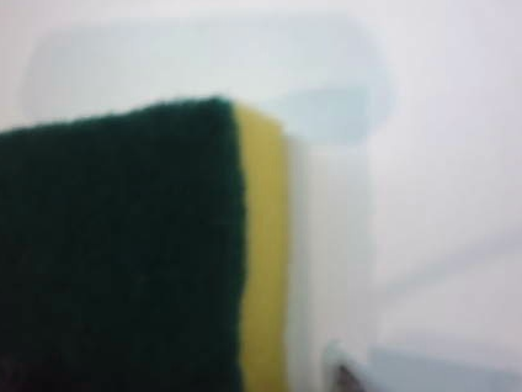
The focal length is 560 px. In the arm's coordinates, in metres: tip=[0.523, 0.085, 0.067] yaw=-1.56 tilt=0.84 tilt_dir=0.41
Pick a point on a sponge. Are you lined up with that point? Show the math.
Sponge: at (104, 257)
Going straight down, the gripper lands at: (183, 371)
Error right in the picture ≈ -0.010 m
Error up in the picture ≈ 0.019 m
Picture right, in the arm's axes = (cos(yaw), sin(yaw)) = (cos(-1.56), sin(-1.56)) = (0.011, -1.000)
Picture up, in the arm's axes = (-sin(yaw), cos(yaw)) = (1.000, 0.011)
Move = error right × picture right + error up × picture up = -0.010 × (0.011, -1.000) + 0.019 × (1.000, 0.011) = (0.019, 0.010) m
Target = tip + move = (0.523, 0.085) + (0.019, 0.010) = (0.542, 0.095) m
Distance to move = √(0.019² + 0.010²) = 0.021 m
Lined up (within 0.02 m)? 0.021 ≥ 0.02, so no
